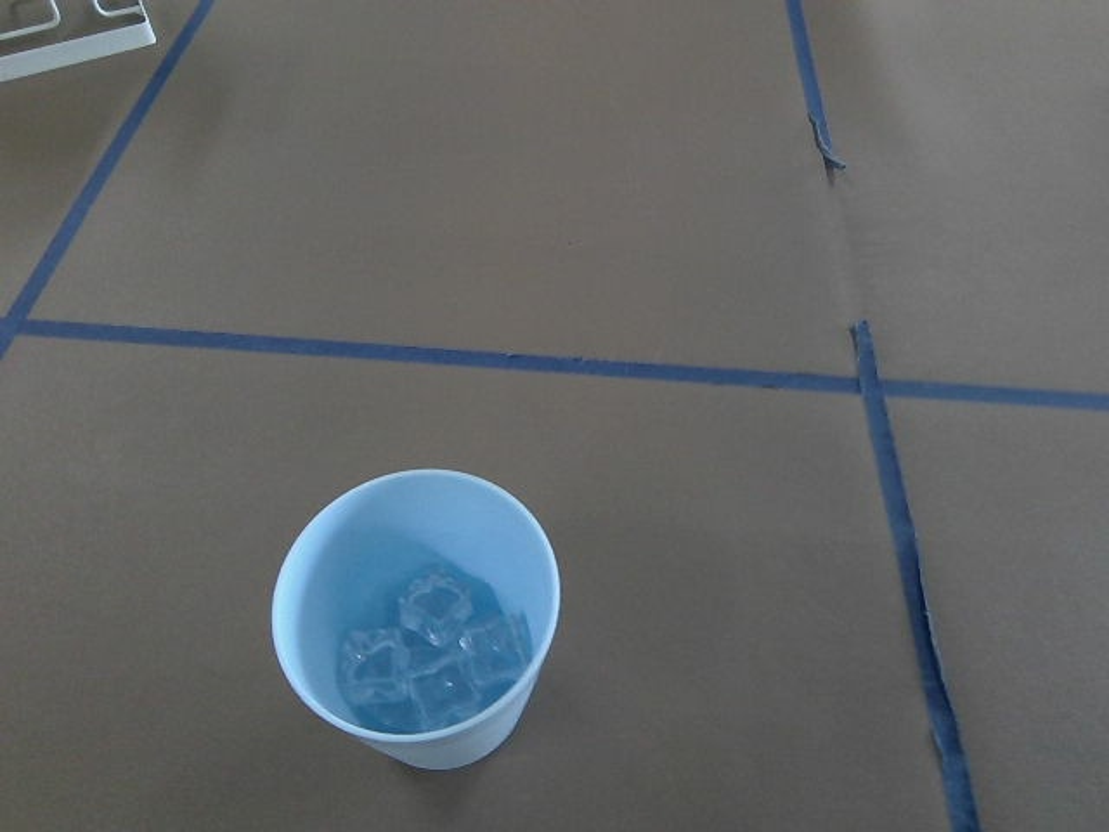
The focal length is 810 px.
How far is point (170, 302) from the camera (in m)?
0.382
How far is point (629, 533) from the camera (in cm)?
31.3
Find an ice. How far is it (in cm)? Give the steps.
Location: (437, 605)
Edge pixels: (408, 589), (464, 624)
Apparent size = sqrt((464 - 408)^2 + (624 - 589)^2) = 66 px
Physical size ≈ 2.2 cm
Distance = focal length * physical size / apparent size = 810 * 2.2 / 66 = 27.0 cm
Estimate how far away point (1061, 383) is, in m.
0.367
